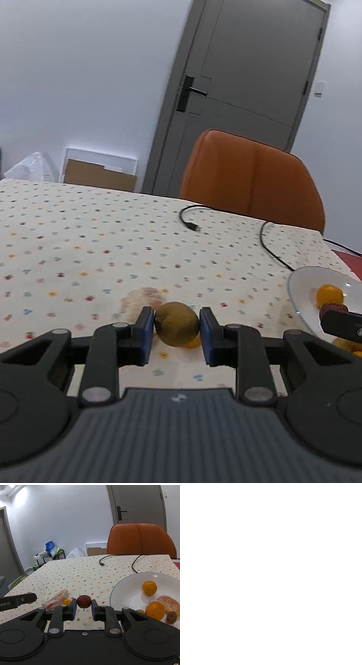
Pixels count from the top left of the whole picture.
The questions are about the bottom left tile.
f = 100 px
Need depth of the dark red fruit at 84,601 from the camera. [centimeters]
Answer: Close to 13.1 centimeters.
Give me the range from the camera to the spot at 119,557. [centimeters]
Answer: Estimated at 47.5 centimeters.
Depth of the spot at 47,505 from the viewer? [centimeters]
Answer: Roughly 154.5 centimeters.
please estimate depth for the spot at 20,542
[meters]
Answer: The camera is 2.186 meters from the spot at 20,542.
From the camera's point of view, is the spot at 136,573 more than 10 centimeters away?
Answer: Yes.
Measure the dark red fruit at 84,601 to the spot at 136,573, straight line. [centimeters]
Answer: Somewhere around 19.1 centimeters.
